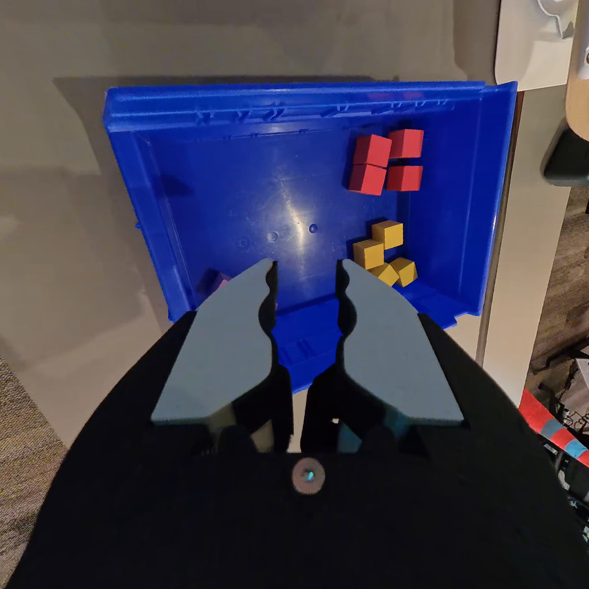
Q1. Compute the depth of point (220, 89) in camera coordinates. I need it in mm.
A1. 140 mm from the camera.

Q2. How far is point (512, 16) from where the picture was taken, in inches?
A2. Roughly 11.2 in from the viewpoint.

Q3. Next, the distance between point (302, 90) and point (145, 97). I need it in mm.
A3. About 80 mm apart.

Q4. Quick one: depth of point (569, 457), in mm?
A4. Somewhere near 2068 mm.

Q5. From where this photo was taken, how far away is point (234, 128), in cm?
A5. The depth is 22.3 cm.

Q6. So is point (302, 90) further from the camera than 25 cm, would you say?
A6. No

